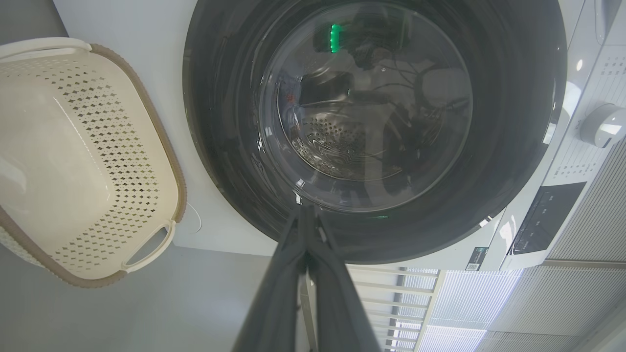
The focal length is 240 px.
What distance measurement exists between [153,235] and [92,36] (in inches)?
12.58

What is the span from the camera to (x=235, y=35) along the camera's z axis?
0.28 m

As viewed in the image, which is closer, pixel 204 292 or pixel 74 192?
pixel 74 192

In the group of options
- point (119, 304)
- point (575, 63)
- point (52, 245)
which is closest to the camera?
point (575, 63)

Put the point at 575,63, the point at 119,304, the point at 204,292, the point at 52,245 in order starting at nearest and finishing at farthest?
1. the point at 575,63
2. the point at 52,245
3. the point at 119,304
4. the point at 204,292

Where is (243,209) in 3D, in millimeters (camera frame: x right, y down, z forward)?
(-119, 65, 402)

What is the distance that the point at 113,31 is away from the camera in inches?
12.74

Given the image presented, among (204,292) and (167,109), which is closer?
(167,109)

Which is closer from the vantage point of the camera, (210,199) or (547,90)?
(547,90)

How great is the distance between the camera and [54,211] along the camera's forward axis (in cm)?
34.7

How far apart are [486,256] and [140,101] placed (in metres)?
0.61

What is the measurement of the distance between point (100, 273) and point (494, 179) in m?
0.54

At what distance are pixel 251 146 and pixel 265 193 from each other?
0.08m

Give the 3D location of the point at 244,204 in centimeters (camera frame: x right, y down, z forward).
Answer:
(-11.5, 5.4, 39.5)

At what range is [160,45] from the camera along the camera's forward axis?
12.76 inches

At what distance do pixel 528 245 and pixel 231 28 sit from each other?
1.764 feet

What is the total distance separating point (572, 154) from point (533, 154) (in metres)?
0.05

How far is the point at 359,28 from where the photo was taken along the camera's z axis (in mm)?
296

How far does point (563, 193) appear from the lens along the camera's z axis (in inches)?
12.34

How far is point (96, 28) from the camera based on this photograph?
325 mm

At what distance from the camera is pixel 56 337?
33.8 cm

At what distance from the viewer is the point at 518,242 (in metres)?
0.37

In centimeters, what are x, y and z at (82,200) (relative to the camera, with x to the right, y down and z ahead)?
(-39.4, 4.7, 38.9)
